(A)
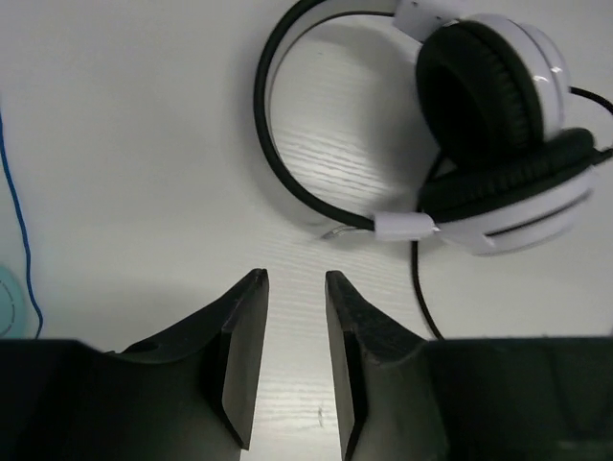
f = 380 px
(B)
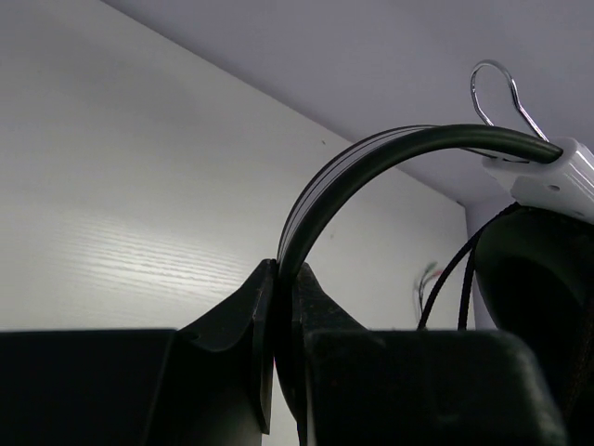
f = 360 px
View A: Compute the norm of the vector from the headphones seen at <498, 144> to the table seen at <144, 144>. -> About 211 mm
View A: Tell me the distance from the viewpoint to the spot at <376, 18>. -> About 269 mm
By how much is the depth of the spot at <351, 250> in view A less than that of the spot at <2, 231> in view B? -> 47 mm
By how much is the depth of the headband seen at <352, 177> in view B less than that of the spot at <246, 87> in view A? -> 133 mm
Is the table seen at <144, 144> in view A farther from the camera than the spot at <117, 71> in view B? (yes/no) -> No
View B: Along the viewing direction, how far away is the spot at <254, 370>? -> About 74 mm
